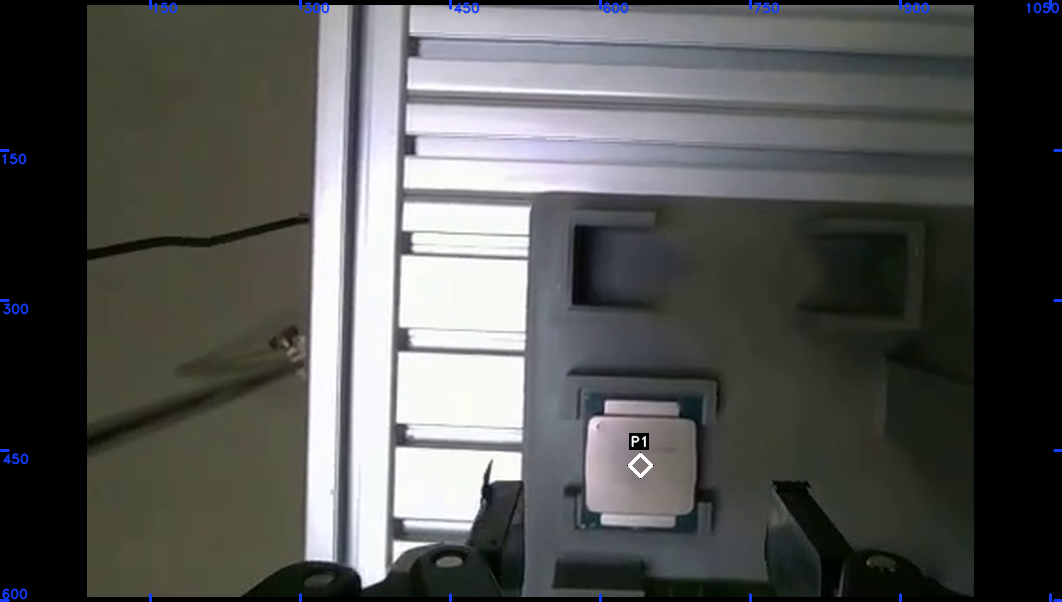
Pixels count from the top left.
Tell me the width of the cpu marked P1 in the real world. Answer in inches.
I'd say 1.6 in.
